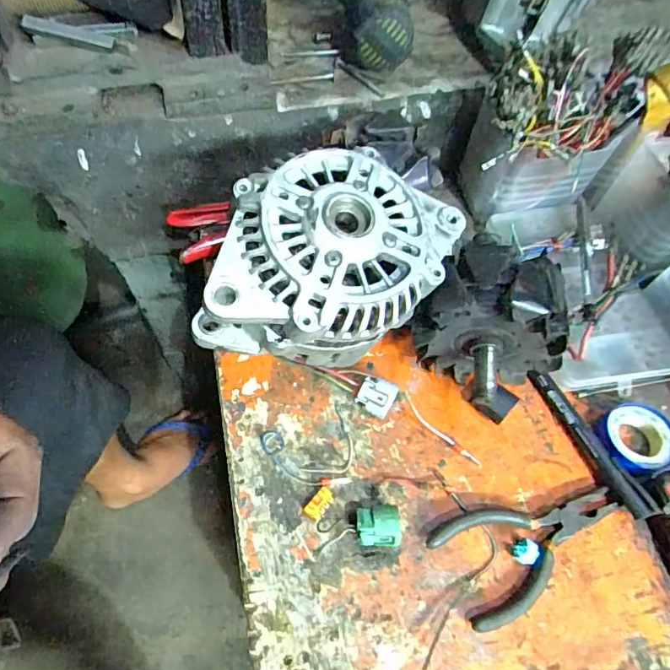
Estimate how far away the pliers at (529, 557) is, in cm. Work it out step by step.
Opposite edges: (426, 546), (618, 509)
Actual span across the line of sight ≈ 13.2 cm
Span in the image = √((618 − 426)² + (546 − 509)²) = 196 px
Focal length ≈ 490 px
Depth = focal length × actual span ÷ span in the image = 490 × 13.2 ÷ 196 = 33.0 cm
